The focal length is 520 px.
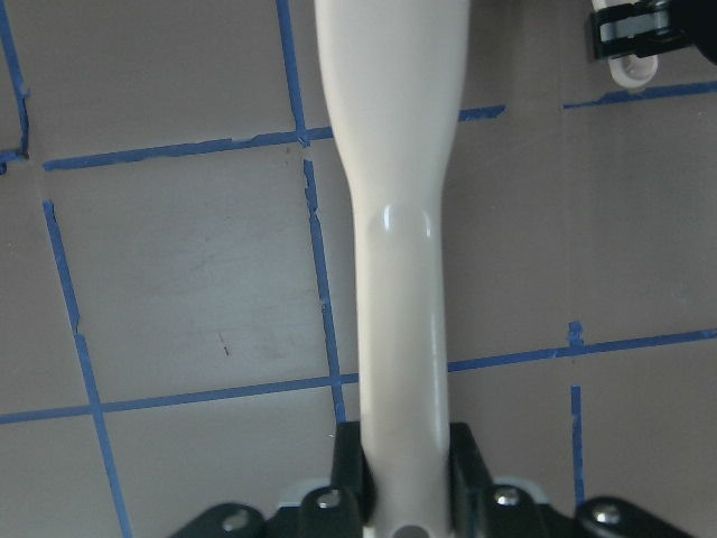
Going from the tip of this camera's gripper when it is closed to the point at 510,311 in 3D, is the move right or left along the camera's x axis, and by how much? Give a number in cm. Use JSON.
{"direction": "right", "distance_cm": 13.3}

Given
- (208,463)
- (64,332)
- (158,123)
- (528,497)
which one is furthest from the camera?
(208,463)

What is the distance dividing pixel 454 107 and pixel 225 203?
390mm

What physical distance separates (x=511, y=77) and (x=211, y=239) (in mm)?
308

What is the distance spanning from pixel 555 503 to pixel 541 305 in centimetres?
22.4

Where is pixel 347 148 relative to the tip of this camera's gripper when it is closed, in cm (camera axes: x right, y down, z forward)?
(-1.6, -8.6, -3.9)

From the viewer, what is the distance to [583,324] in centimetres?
51.3

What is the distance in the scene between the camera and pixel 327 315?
50.3cm

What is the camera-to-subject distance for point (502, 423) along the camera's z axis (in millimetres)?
534

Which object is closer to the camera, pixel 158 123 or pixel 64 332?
pixel 158 123

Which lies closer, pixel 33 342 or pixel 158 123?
pixel 158 123

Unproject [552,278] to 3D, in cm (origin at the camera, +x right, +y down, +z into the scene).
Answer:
(18.5, 0.7, 50.2)

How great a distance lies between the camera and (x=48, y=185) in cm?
47.0

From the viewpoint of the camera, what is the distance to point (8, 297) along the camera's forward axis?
49.1 centimetres

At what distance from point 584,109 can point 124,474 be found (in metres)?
0.57

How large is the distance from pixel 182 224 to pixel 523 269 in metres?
0.33

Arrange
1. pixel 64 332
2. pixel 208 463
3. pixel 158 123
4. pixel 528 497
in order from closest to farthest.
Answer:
1. pixel 528 497
2. pixel 158 123
3. pixel 64 332
4. pixel 208 463

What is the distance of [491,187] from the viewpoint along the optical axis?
48.1 cm

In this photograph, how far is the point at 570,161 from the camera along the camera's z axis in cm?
47.7

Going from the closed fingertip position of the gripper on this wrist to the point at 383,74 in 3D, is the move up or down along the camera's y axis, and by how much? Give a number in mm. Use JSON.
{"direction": "up", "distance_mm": 100}

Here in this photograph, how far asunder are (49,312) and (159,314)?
0.10 meters

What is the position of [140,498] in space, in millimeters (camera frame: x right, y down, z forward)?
(-230, 237, 541)

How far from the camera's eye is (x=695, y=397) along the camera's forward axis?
1.751ft

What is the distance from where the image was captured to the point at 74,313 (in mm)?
496

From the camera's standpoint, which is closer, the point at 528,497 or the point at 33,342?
the point at 528,497

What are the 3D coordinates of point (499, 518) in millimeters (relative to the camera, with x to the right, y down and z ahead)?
(28, 50, 106)

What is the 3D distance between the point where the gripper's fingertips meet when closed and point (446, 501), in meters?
0.03
